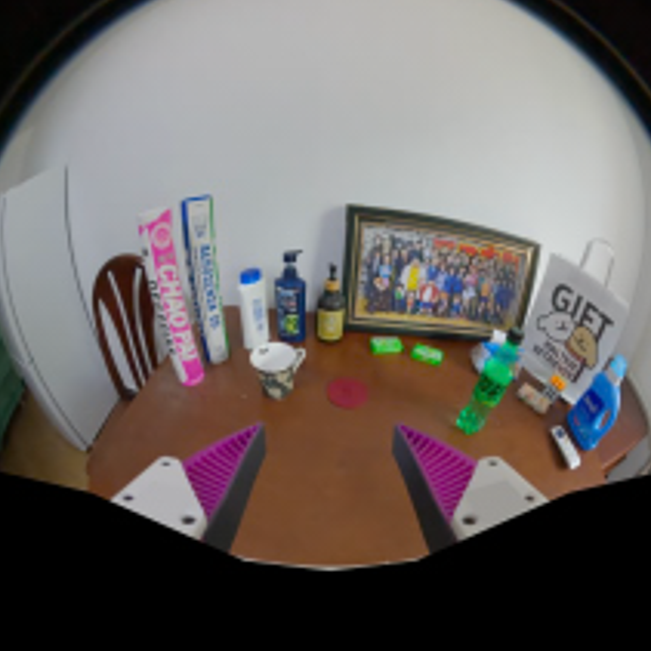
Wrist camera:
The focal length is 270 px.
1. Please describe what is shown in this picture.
A two-jawed gripper faces a brown wooden table holding assorted bottles, a patterned cup, two long boxes, a framed group photograph and a bag printed with the word GIFT.
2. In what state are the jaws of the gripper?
Open and empty
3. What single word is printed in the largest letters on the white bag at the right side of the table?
GIFT
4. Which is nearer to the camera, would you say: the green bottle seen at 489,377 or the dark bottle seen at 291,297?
green bottle
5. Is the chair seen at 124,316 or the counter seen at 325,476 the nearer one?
counter
